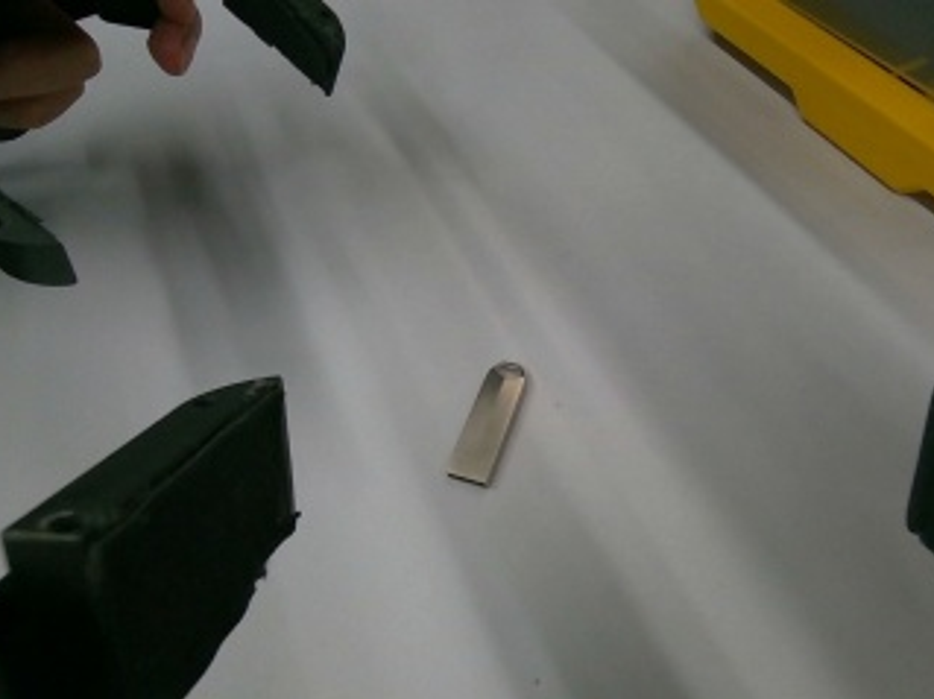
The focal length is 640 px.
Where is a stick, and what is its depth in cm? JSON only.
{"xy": [487, 422], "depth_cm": 18.6}
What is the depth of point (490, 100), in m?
0.28
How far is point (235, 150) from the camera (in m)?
0.28
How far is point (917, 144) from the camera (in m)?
0.20
